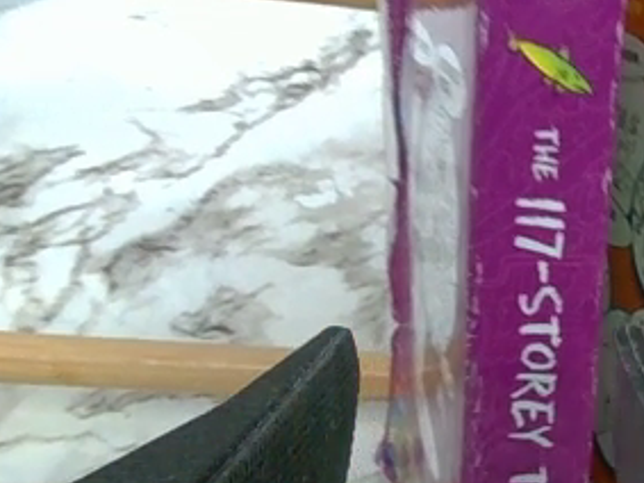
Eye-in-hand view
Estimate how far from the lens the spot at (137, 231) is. roughly 0.375 metres
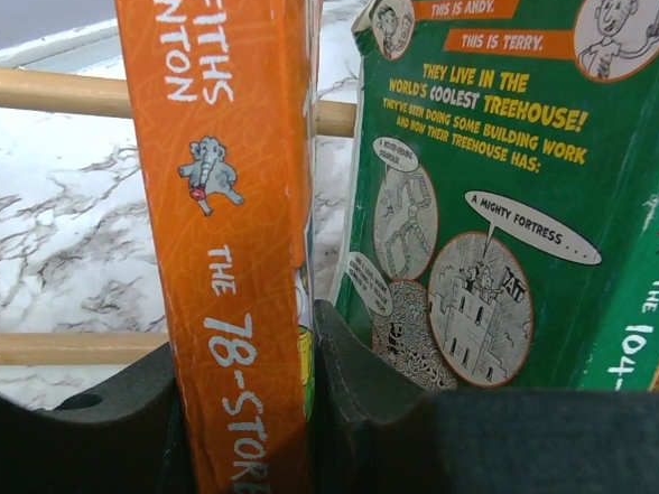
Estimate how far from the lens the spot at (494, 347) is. roughly 0.138 metres
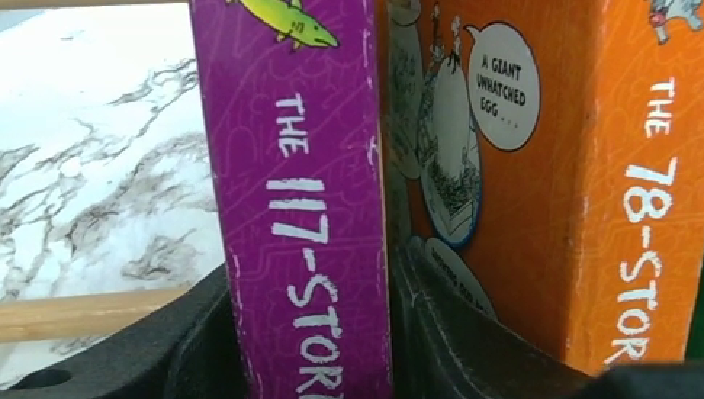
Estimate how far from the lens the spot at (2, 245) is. roughly 0.281 metres
